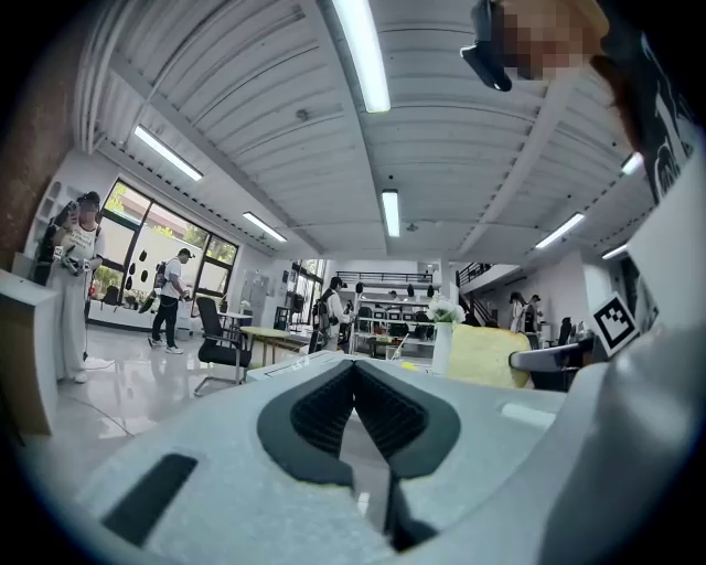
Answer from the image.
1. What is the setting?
A large, bright indoor workspace
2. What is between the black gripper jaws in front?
Nothing appears to be held between the black jaws.
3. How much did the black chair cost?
I can't tell the chair's price from a photo.
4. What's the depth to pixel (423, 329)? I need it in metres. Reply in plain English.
3.28 meters.
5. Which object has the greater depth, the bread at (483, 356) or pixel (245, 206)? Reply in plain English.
My answer is pixel (245, 206).
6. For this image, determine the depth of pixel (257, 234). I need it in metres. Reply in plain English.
The camera is 4.29 meters from pixel (257, 234).
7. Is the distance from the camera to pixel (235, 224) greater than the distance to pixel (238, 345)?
yes
